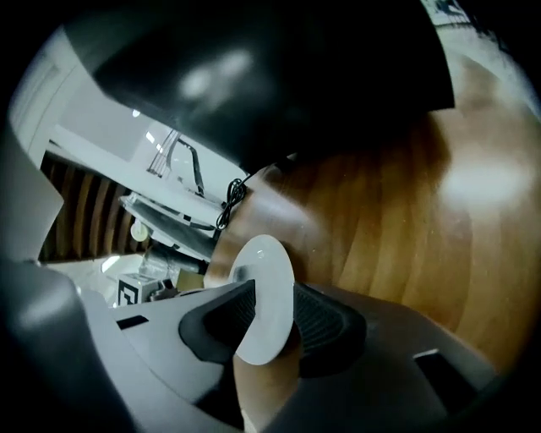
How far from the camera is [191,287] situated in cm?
184.8

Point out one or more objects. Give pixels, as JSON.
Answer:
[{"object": "plate", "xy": [266, 296]}]

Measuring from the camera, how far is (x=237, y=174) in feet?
5.311

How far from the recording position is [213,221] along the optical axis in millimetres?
1266
